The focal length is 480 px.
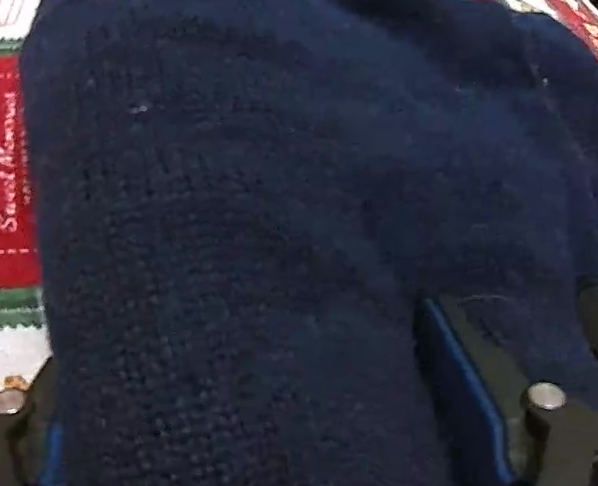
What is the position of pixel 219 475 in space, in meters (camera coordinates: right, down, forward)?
(-0.010, 0.031, 0.056)

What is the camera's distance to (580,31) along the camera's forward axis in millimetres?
298

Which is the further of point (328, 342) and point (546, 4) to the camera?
point (546, 4)

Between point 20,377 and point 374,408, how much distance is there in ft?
0.224

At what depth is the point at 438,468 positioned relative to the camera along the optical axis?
0.076 metres

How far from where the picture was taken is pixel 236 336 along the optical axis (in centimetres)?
6.8

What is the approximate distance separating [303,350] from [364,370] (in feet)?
0.042

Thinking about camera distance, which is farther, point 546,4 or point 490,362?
point 546,4

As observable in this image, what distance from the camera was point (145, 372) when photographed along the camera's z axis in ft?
0.205

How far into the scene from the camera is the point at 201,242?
0.073 meters

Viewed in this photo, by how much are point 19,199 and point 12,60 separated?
0.155 ft

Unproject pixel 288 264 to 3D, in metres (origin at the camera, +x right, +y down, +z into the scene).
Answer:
(-0.002, 0.004, 0.078)

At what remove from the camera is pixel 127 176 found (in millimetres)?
75

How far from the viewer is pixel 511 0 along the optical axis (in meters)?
0.266

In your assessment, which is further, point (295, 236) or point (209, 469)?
point (295, 236)

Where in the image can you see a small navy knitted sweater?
(288, 156)

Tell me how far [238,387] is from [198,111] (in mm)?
49

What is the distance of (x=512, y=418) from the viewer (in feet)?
0.232
